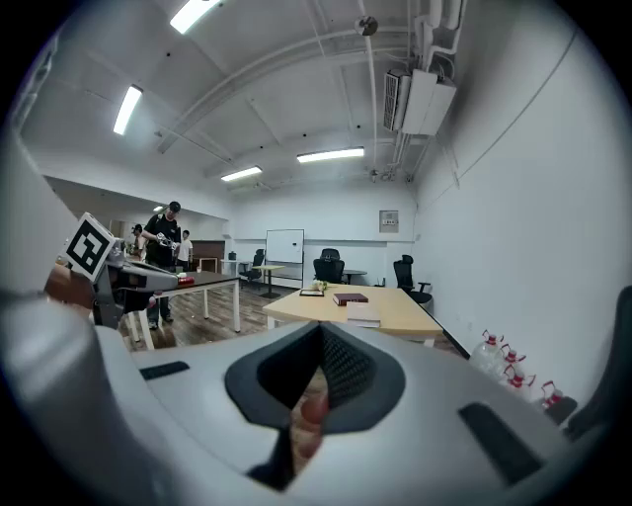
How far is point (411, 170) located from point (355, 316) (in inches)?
138.98

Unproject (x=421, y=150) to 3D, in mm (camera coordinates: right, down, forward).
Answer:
(1945, -1938, 2279)

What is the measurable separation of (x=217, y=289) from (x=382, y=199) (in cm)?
483.4

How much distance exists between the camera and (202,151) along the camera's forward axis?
267.9 cm

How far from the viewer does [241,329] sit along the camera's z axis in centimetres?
172.7

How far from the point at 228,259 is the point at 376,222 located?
4.510 meters

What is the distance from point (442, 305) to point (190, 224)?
895.0cm

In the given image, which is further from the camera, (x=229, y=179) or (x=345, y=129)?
(x=229, y=179)

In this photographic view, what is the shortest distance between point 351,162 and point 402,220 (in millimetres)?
1806

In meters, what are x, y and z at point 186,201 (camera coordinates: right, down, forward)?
(-3.746, -1.342, 3.170)

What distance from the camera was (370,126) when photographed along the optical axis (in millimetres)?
2094

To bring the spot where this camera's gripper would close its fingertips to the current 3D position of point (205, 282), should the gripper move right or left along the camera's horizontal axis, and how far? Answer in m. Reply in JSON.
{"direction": "left", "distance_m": 1.201}

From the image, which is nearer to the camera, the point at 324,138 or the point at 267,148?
the point at 324,138

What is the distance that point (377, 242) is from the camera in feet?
11.316

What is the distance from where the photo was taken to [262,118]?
1.937m

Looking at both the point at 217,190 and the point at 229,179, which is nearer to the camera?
the point at 229,179

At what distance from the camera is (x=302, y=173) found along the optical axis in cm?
368.4

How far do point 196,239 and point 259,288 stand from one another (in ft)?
13.916

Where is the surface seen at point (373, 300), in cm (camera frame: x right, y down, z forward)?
(39.9, 39.3, 107.6)

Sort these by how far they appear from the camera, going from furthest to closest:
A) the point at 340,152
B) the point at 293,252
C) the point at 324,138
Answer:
the point at 293,252, the point at 324,138, the point at 340,152

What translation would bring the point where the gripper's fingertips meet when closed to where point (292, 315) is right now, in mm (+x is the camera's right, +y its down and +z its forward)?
(-151, 309, 662)

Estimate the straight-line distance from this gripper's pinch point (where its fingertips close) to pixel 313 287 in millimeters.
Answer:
1248

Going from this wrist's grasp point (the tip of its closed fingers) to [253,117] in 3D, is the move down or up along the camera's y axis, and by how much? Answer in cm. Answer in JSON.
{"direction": "up", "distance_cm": 242.8}

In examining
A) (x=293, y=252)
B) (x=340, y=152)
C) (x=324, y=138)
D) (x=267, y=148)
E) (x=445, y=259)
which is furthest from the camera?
(x=293, y=252)

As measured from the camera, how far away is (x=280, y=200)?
4.180 m

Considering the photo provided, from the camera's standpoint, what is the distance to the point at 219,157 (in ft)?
8.858

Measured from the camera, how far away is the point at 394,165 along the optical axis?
2.742 metres
